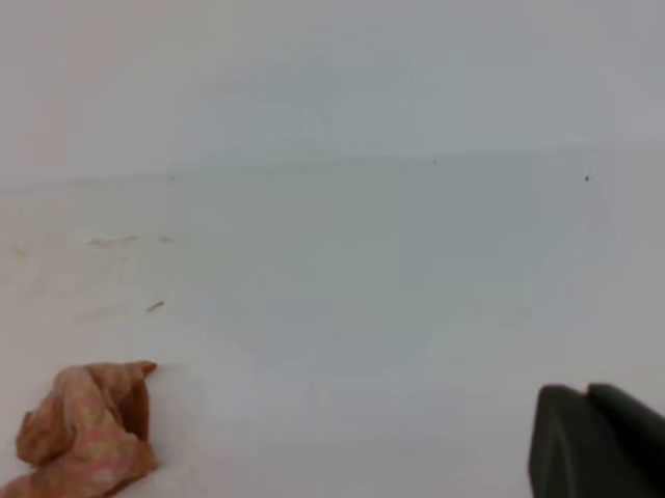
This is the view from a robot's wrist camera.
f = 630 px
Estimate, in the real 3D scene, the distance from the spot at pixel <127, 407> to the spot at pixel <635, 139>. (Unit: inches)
It comes to 21.2 in.
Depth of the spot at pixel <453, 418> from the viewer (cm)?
Maybe 39.2 cm.
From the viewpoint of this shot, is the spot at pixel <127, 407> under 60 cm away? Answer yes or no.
Yes.
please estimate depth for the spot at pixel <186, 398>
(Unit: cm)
40.9 cm, roughly.
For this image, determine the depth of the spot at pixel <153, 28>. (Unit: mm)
Roughly 534 mm.
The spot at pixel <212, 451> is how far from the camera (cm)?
37.8 cm.
